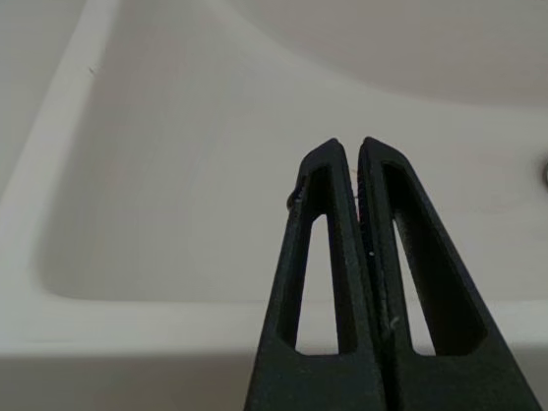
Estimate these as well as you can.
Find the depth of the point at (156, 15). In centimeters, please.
33.3 centimeters.
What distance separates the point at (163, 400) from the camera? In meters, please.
0.144 meters.
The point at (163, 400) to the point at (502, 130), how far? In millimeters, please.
359 millimeters.
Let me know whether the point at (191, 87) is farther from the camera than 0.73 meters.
No.
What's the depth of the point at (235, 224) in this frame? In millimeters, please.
300 millimeters.
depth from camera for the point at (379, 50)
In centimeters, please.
43.1 centimeters.
